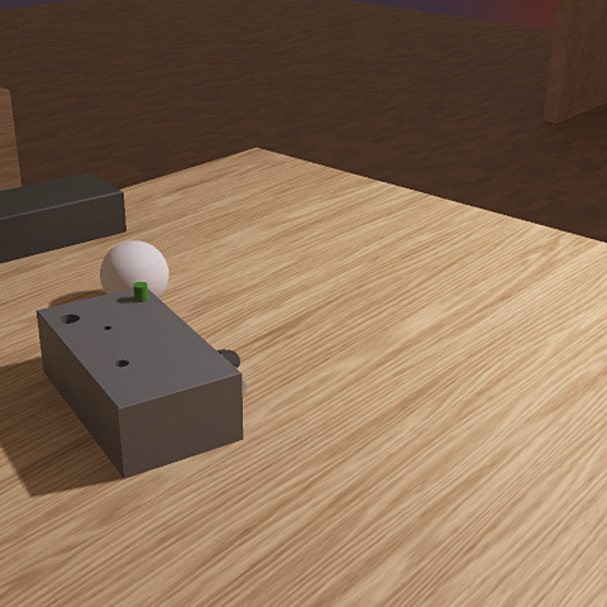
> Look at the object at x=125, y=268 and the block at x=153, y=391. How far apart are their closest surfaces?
3.4cm.
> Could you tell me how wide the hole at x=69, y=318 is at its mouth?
1.1cm.
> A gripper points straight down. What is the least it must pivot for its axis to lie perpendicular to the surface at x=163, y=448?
90 degrees.
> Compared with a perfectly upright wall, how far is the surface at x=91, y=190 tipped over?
89 degrees.
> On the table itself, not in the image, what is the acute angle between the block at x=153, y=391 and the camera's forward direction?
32 degrees.
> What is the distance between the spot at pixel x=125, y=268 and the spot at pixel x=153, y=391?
15.8cm.
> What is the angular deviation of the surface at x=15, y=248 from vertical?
0 degrees.
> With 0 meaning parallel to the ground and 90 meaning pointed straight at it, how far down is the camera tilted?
26 degrees.
